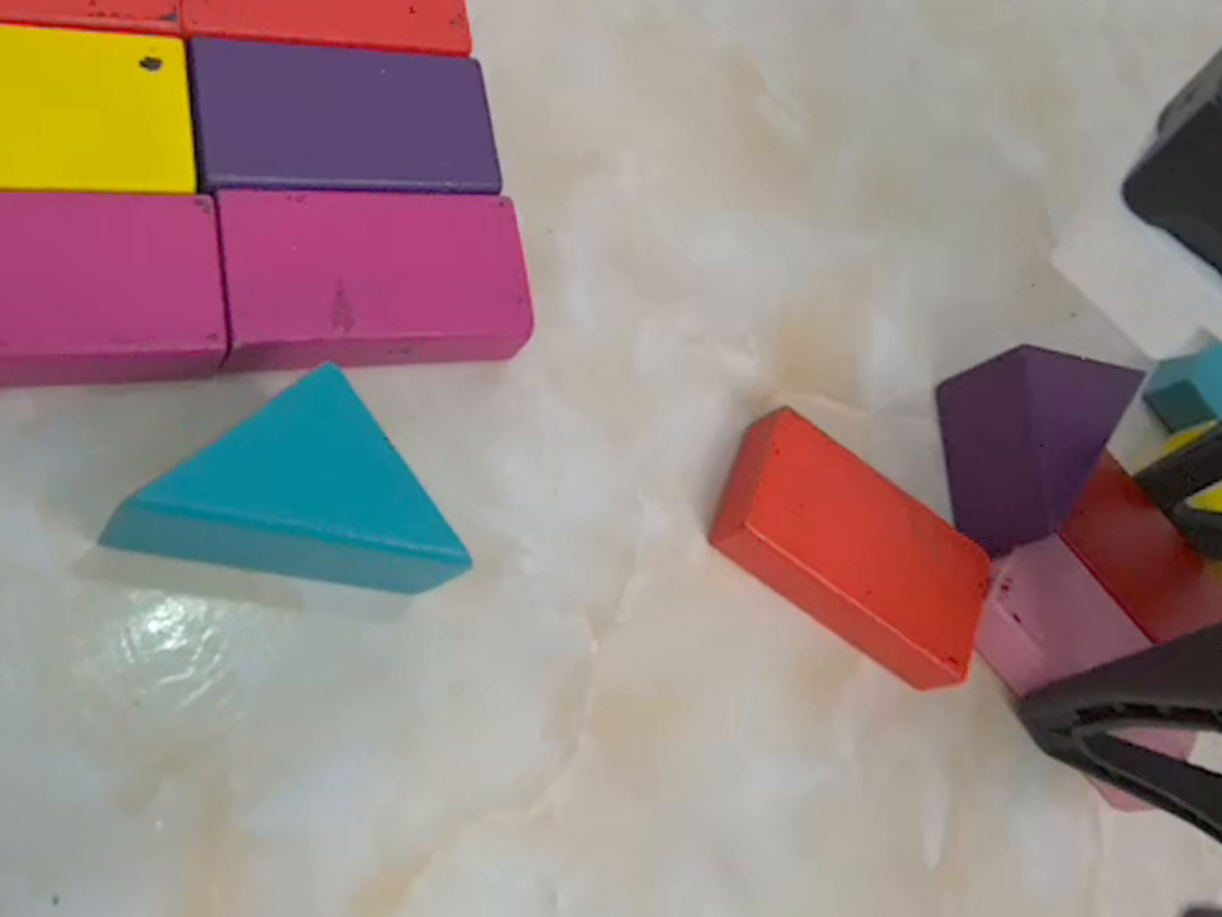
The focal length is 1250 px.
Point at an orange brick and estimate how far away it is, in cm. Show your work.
Pixel: (826, 530)
Endpoints: (735, 465), (974, 637)
Span in the image = sqrt((974 - 735)**2 + (637 - 465)**2) = 294 px
Real span ~ 6.4 cm
Distance = focal length * real span / span in the image = 1250 * 6.4 / 294 = 27.2 cm
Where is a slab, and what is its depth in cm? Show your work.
Pixel: (297, 113)
Endpoints: (195, 115), (491, 121)
Span in the image = sqrt((491 - 195)**2 + (121 - 115)**2) = 296 px
Real span ~ 5.9 cm
Distance = focal length * real span / span in the image = 1250 * 5.9 / 296 = 24.9 cm
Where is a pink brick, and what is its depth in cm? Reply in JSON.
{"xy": [1061, 630], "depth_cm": 27.2}
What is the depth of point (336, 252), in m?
0.232
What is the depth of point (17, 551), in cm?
20.3
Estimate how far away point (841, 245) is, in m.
0.309
